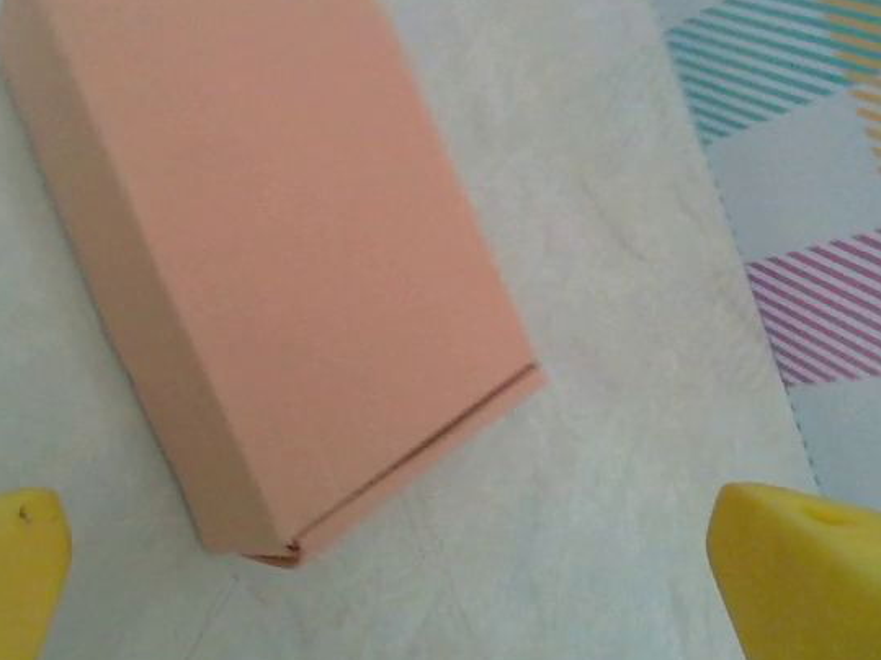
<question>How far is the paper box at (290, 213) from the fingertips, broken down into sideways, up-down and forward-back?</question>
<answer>24 millimetres left, 17 millimetres up and 83 millimetres forward</answer>
